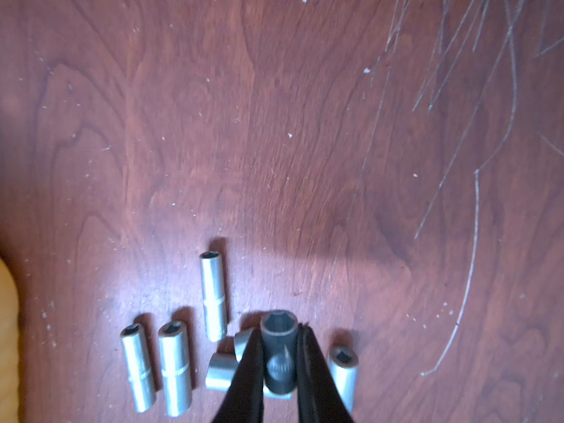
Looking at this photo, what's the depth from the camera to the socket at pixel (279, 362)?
8.2 cm
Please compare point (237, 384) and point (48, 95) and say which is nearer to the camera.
point (237, 384)
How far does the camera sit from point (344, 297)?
13.4 cm
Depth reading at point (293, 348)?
8.4 cm
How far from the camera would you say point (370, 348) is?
13.8 cm
